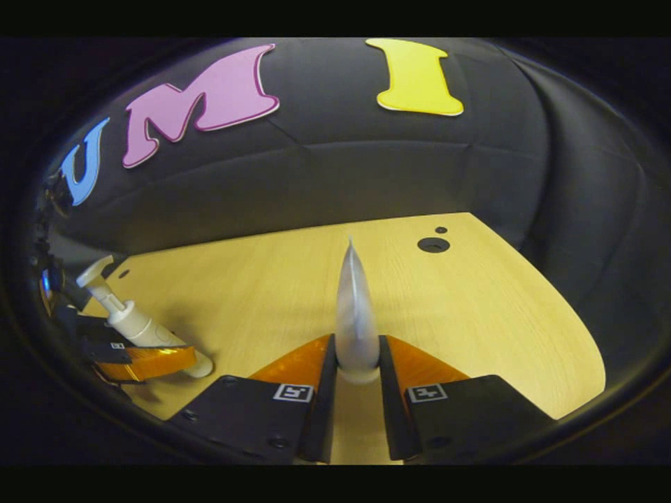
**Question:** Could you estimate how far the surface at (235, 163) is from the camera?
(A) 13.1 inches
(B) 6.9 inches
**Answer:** (A)

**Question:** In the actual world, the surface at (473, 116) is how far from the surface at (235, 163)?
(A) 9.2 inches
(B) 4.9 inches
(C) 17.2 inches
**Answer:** (C)

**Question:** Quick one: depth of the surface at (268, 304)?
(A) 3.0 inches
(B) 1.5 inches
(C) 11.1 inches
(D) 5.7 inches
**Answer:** (C)

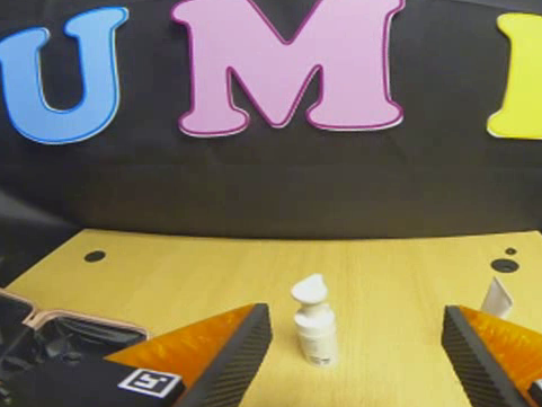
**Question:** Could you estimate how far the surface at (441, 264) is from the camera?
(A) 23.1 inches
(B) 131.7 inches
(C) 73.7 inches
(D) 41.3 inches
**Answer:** (A)

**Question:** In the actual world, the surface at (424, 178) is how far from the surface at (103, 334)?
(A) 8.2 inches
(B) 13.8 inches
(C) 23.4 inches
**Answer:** (C)

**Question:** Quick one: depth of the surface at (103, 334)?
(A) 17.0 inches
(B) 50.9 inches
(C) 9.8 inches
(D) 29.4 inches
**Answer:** (A)

